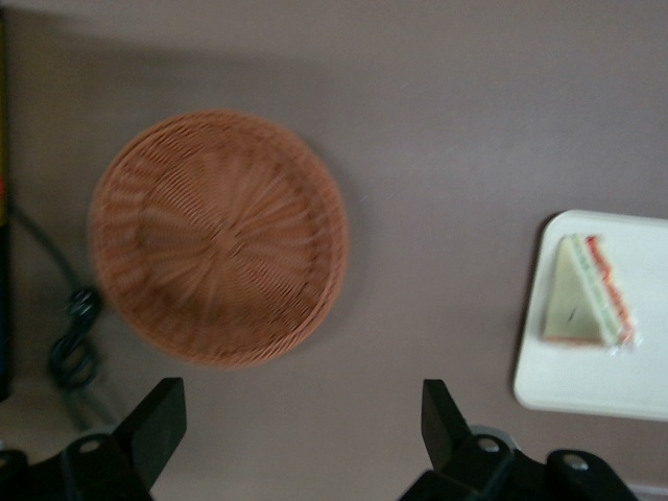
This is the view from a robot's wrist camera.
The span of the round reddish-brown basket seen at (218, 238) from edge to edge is 29.2 cm.
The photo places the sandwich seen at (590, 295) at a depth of 47.2 cm.
